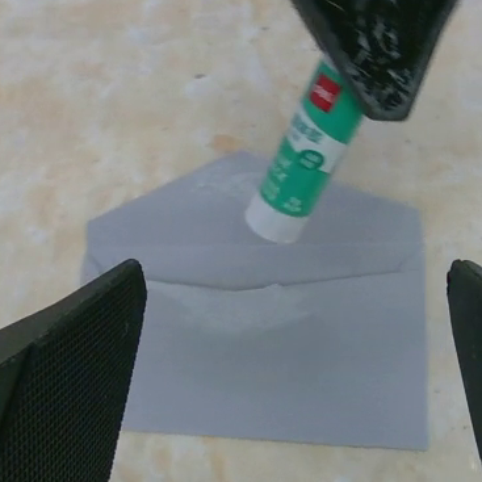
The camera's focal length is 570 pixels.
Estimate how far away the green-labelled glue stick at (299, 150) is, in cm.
17.4
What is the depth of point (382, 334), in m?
0.314
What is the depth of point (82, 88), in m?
0.423
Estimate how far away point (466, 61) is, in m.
0.349
